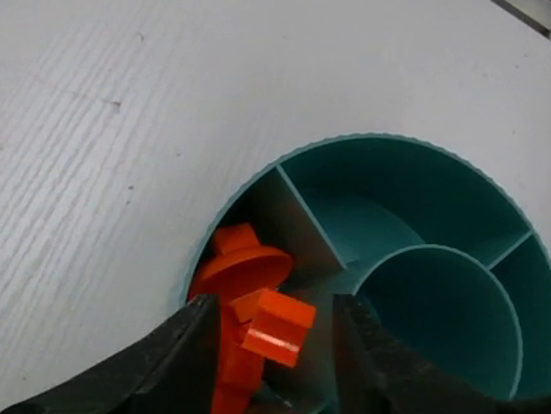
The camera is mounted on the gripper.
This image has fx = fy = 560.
<question>Tell me the distance from the viewpoint to pixel x=32, y=354.
[A] 9.3 in [B] 40.8 in [C] 19.5 in</question>
<answer>A</answer>
<question>Find the depth of pixel x=287, y=289.
[A] 19.1 in [B] 8.8 in [C] 4.1 in [D] 41.3 in</question>
<answer>B</answer>
<question>camera to pixel x=30, y=177 distance pls
[A] 21.4 in [B] 9.9 in</question>
<answer>B</answer>
<question>Where along the depth axis is pixel x=493, y=237, counting from the camera?
[A] 23.8 in [B] 14.3 in [C] 8.6 in</question>
<answer>C</answer>
<question>Length of the straight line joining pixel x=287, y=289 and pixel x=498, y=287?
[A] 5.9 in [B] 1.9 in [C] 3.3 in [D] 10.3 in</question>
<answer>C</answer>
